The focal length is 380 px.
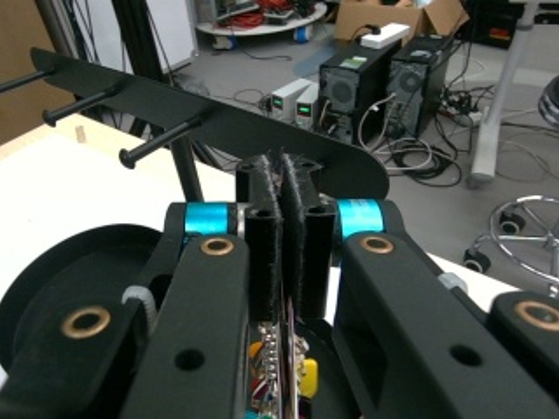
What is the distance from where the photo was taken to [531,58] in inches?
55.00

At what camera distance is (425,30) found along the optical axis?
2065mm

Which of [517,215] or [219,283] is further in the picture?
[517,215]

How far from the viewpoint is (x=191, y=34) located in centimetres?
225.9

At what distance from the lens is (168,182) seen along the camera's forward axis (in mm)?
442

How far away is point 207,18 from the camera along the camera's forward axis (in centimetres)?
266.1

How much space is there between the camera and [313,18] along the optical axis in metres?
2.62

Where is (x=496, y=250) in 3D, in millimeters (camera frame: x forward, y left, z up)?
(1165, -630, -120)

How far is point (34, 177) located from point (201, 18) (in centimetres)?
258.3

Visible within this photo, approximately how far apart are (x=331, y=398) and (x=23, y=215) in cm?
38.1

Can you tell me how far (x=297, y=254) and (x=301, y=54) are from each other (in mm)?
2564

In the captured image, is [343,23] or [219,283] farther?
[343,23]

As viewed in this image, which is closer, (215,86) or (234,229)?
(234,229)

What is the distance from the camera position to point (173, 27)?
2.18m

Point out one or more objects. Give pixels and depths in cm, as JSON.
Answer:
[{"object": "flat peg bar", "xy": [224, 126], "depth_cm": 16.7}]

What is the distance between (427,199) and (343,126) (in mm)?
421

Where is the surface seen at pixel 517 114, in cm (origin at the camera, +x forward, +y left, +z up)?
(173.5, -102.5, 41.2)

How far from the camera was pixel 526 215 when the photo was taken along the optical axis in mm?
1247
